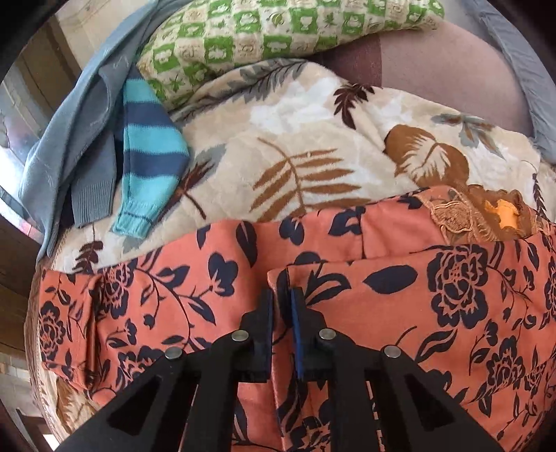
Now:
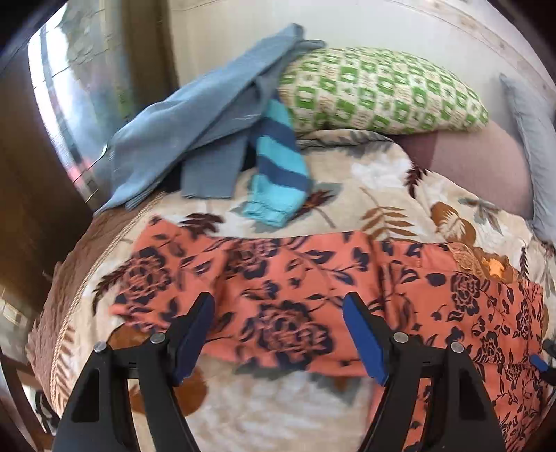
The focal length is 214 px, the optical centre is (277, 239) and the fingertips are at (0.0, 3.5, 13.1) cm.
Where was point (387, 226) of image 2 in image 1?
[302, 185]
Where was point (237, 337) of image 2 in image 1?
[114, 388]
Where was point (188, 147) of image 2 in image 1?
[60, 179]
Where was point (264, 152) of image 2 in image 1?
[129, 145]
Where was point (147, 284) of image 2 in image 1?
[51, 340]
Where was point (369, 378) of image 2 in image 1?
out of view
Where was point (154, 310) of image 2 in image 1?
[58, 365]
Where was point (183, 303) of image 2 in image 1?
[72, 355]
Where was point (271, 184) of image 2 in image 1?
[140, 182]
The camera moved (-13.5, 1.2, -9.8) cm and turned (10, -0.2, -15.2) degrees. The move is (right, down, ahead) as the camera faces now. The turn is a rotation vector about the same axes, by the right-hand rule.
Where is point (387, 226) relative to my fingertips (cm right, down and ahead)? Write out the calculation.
Same point in image 1: (302, 185)
Lens distortion: too large to triangulate
Depth by eye: about 28.8 cm
Right of the camera: about 16.5 cm
Down from the camera: about -2.0 cm
From the fingertips = (right, down, depth) - fingertips = (16.5, -2.0, 28.8) - (0.0, 3.5, 13.1) = (16.5, -5.5, 15.7) cm
Would closing now pinch that exact spot? no
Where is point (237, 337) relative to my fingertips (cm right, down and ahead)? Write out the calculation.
Same point in image 1: (114, 388)
Lens distortion: too large to triangulate
Depth by eye: about 18.5 cm
Right of the camera: about -3.8 cm
Down from the camera: about 9.3 cm
From the fingertips = (right, down, depth) - fingertips = (-3.8, 9.3, 18.5) - (0.0, 3.5, 13.1) = (-3.8, 5.8, 5.4) cm
Would closing now pinch that exact spot? no
